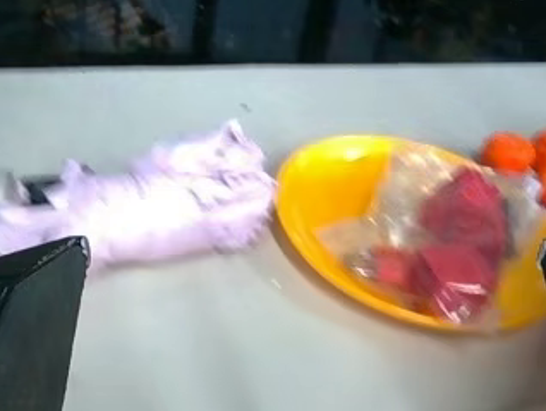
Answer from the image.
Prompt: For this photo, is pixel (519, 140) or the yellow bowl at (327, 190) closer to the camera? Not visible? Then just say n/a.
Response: yellow bowl at (327, 190)

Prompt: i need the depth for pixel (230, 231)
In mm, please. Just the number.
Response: 385

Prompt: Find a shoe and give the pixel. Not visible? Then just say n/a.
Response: n/a

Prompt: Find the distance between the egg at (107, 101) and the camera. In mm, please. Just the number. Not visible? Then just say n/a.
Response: n/a

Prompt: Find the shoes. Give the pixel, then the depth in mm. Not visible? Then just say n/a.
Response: n/a

